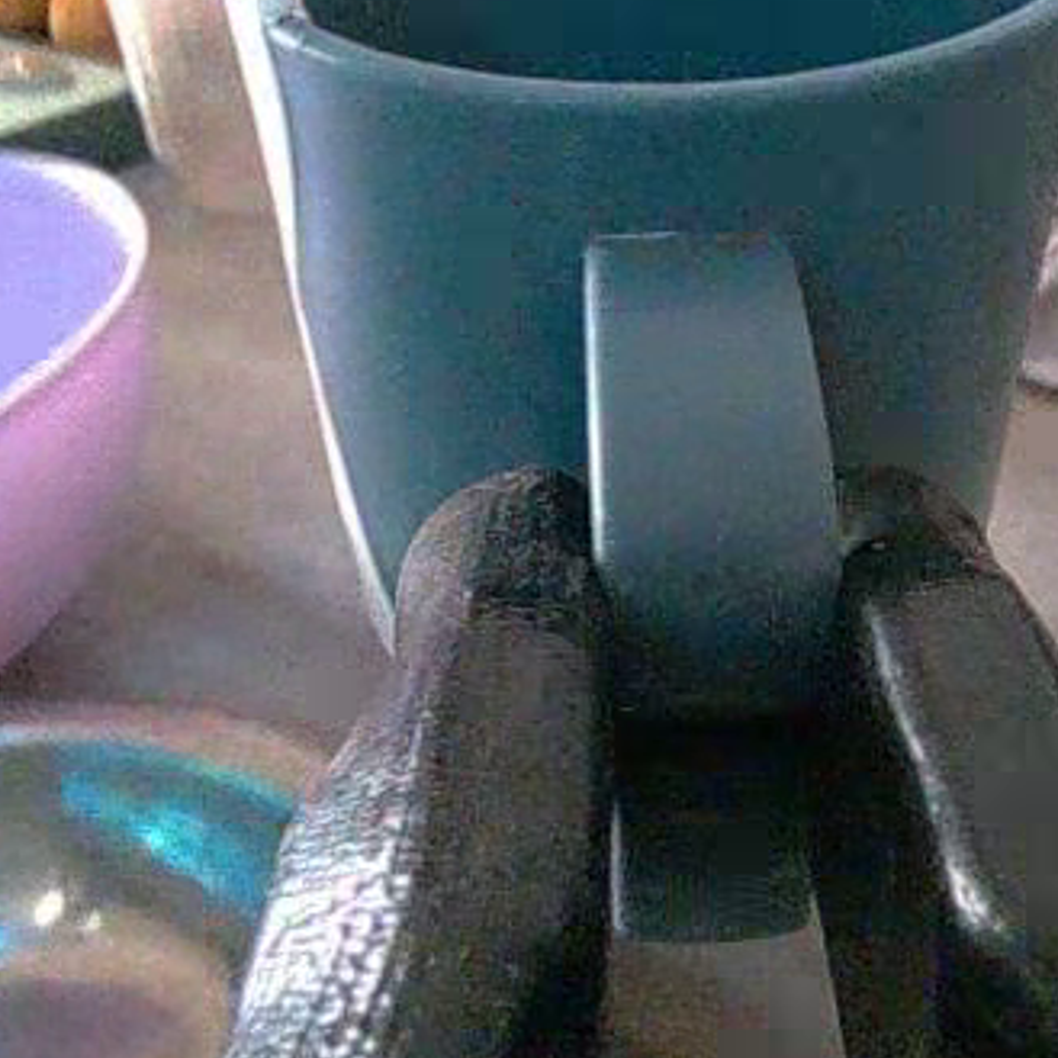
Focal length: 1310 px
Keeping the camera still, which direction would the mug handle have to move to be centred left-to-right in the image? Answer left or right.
left
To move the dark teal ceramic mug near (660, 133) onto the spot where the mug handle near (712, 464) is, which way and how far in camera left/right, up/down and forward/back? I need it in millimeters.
right 2, then down 22, then back 12
